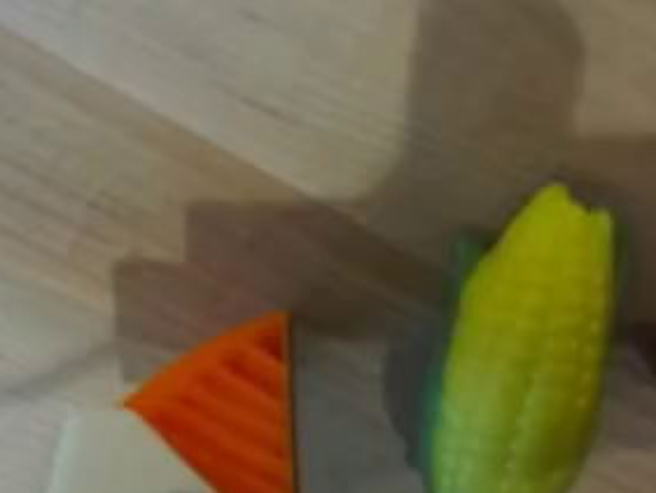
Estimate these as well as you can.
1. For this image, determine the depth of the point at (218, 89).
The point at (218, 89) sits about 16.5 centimeters away.
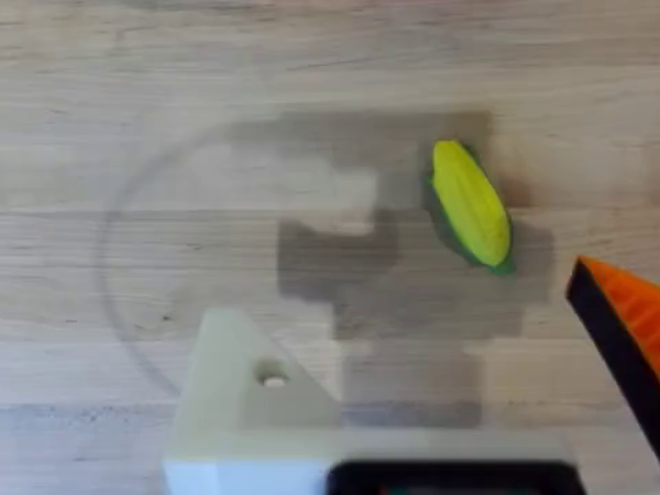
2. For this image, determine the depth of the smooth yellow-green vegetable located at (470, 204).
The smooth yellow-green vegetable located at (470, 204) sits about 29.2 centimeters away.
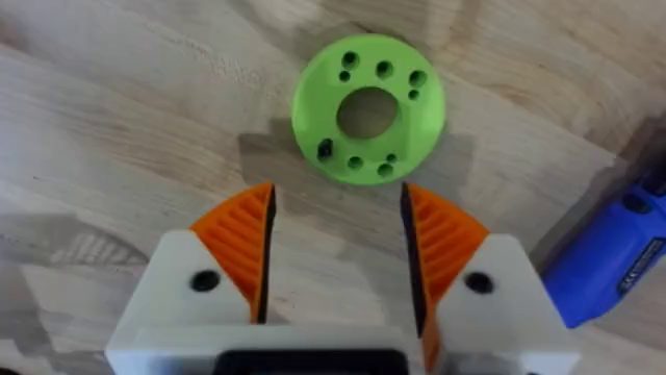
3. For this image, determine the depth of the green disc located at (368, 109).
The green disc located at (368, 109) sits about 23.3 centimeters away.
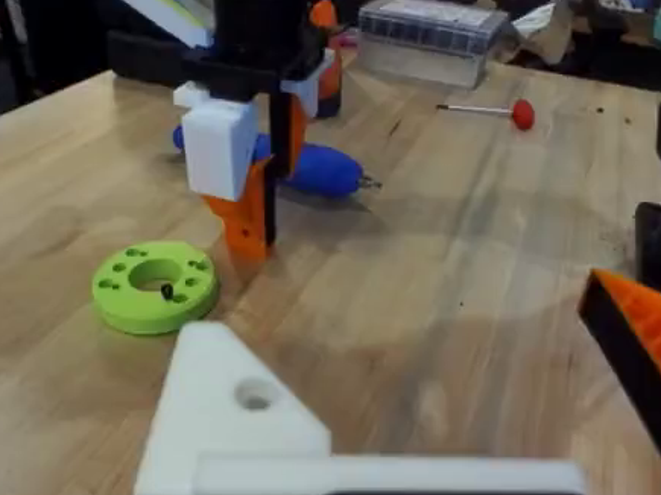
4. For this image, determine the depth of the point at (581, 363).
The point at (581, 363) sits about 38.6 centimeters away.
